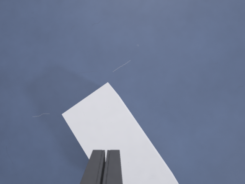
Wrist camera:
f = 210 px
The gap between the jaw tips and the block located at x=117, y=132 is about 3.0 inches.
